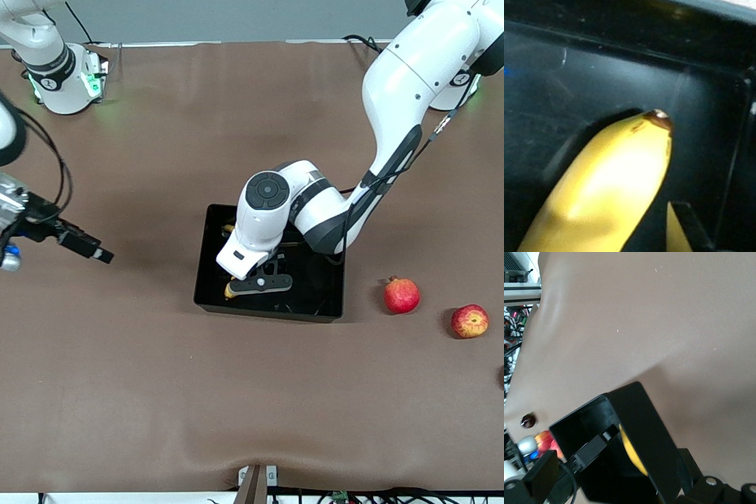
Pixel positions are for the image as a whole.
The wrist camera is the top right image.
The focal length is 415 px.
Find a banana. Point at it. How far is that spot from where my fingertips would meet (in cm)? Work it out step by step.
Where the fingertips would meet: pixel (545, 226), depth ≈ 16.4 cm
Banana: pixel (595, 219), depth ≈ 16.6 cm
Ahead = object depth − fingertip depth = 16.6 − 16.4 = 0.2 cm
Right of the fingertips ≈ 2.0 cm
Down from the fingertips ≈ -0.2 cm
Straight-line distance = √(ahead² + right² + down²) = √(0.2² + 2.0² + (-0.2)²) = 2.0 cm
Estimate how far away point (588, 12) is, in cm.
14.0
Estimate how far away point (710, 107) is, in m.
0.207
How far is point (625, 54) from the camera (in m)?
0.200
